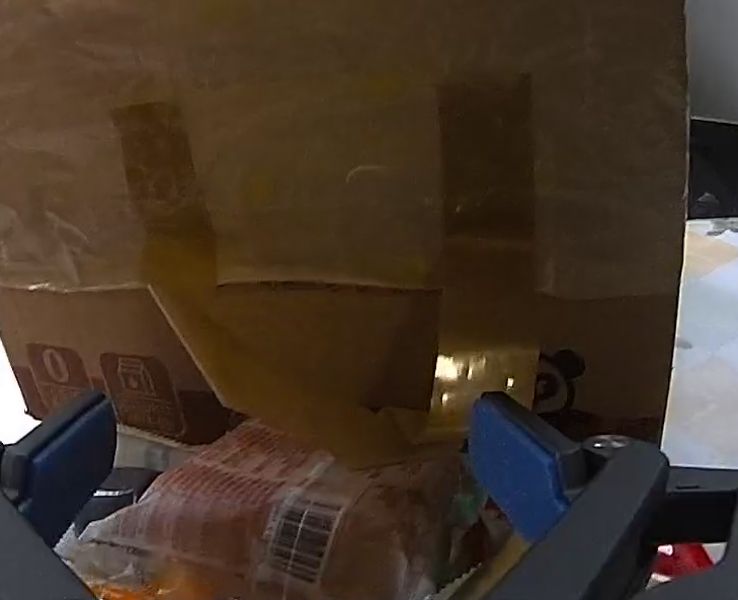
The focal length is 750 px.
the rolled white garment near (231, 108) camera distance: not in view
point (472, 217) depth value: 23 centimetres
